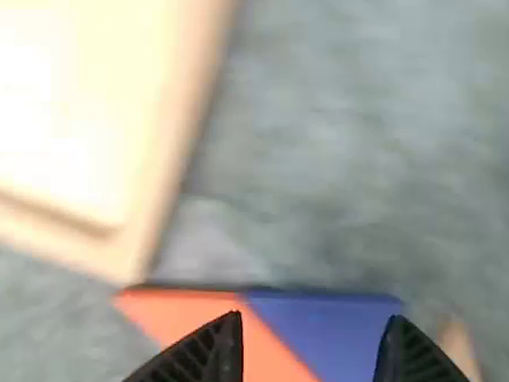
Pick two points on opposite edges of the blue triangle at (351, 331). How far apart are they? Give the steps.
Physical size ~ 3.3 cm
Opposite edges: (310, 371), (389, 295)
Size in pixels = sqrt((389 - 310)**2 + (371 - 295)**2) = 110 px
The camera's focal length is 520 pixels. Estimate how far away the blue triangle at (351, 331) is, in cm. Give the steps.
Depth = focal length * physical size / size in pixels = 520 * 3.3 / 110 = 15.6 cm
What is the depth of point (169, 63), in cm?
12.7
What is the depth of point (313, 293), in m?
0.16
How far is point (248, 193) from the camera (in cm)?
14.7
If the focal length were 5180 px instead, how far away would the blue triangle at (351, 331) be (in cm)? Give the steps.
Depth = focal length * physical size / size in pixels = 5180 * 3.3 / 110 = 155.4 cm
